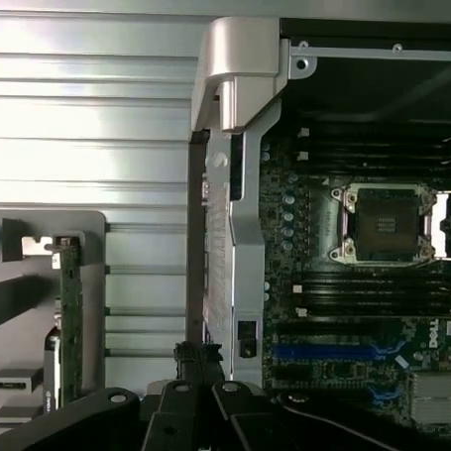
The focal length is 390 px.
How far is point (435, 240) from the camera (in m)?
0.344
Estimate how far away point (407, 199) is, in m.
0.350
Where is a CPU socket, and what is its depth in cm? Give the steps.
Position in the image: (386, 217)
Opposite edges: (340, 224), (430, 225)
Size in the image = √((430 - 340)² + (225 - 224)²) = 90 px
Physical size ≈ 8.2 cm
Distance from the camera = focal length · physical size / size in the image = 390 · 8.2 / 90 = 35.5 cm
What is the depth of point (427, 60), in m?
0.205
